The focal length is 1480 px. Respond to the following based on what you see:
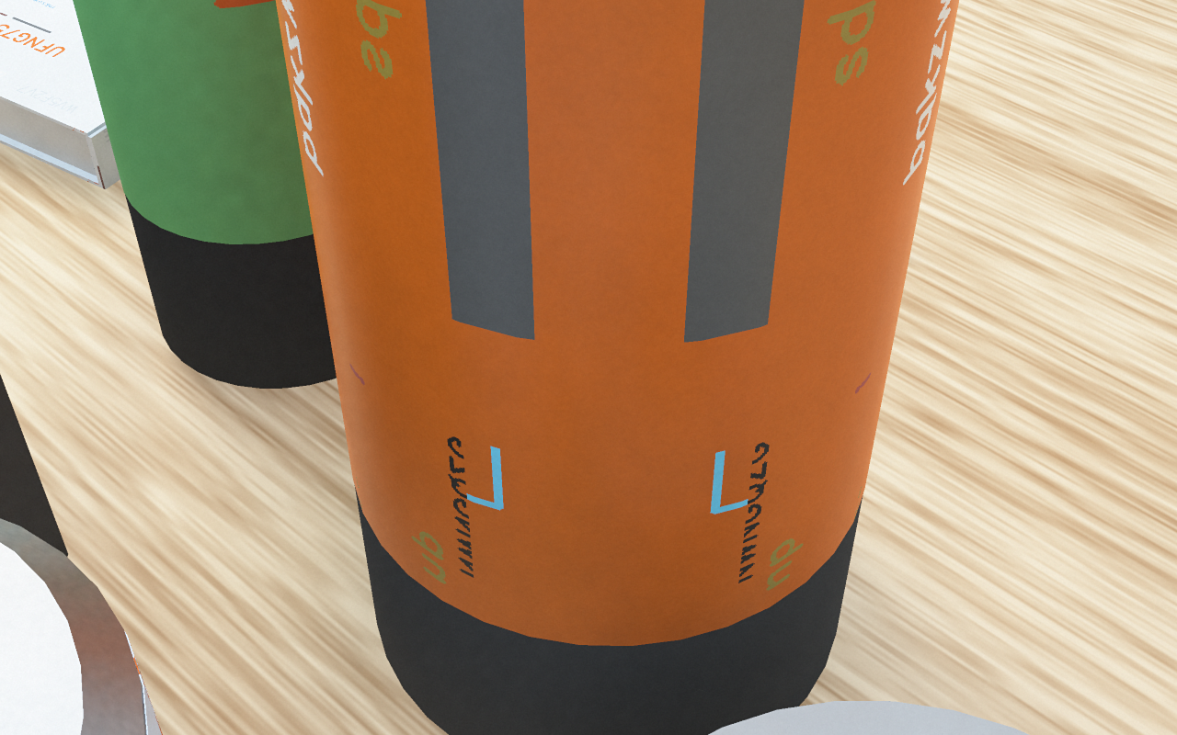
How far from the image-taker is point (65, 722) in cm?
11.8

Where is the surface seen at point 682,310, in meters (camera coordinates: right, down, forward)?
(0.011, -0.007, 0.177)

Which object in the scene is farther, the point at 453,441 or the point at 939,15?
the point at 453,441

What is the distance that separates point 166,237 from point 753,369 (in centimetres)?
15.5

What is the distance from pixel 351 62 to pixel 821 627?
13.3 cm

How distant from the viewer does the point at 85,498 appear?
297 millimetres

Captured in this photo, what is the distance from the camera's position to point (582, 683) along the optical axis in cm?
23.0

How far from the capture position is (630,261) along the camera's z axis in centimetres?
17.1

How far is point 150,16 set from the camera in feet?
0.85

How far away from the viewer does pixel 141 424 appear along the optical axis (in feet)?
1.02

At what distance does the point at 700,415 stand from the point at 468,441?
0.104 ft

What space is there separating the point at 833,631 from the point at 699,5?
0.479ft

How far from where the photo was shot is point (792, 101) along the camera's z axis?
16.1 centimetres

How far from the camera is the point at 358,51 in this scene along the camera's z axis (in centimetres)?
16.5

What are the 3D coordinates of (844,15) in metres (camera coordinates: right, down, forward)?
(0.027, -0.037, 0.157)

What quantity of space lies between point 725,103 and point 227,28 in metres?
0.13

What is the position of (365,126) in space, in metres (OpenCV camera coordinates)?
(-0.026, -0.028, 0.172)

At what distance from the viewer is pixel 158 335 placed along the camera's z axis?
33.3 centimetres

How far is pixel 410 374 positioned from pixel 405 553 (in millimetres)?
43

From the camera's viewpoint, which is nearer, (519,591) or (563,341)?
(563,341)

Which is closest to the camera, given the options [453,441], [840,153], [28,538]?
[28,538]

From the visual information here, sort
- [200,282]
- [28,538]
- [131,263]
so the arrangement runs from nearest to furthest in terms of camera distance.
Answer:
1. [28,538]
2. [200,282]
3. [131,263]
